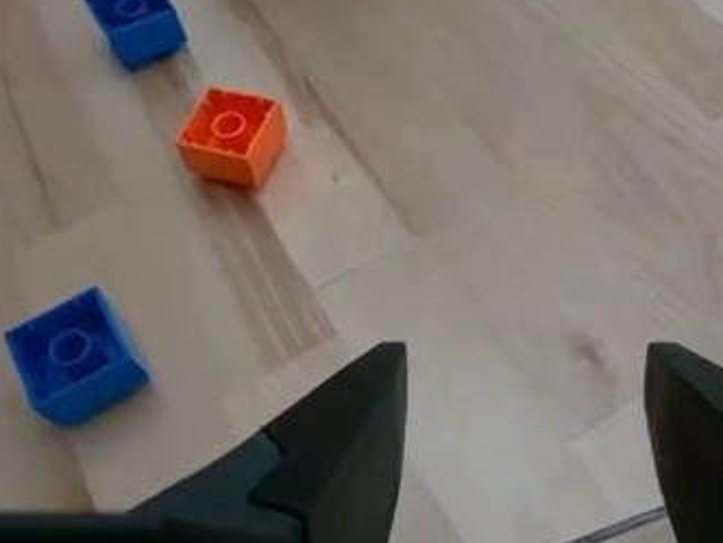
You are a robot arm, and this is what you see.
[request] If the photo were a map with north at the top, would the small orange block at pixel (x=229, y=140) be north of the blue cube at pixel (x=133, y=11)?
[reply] no
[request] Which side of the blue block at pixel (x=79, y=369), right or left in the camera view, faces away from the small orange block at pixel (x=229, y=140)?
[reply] left
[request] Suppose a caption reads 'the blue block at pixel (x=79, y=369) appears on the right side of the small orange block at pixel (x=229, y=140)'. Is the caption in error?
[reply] yes
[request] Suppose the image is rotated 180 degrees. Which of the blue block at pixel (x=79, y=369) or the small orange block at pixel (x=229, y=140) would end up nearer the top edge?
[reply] the blue block
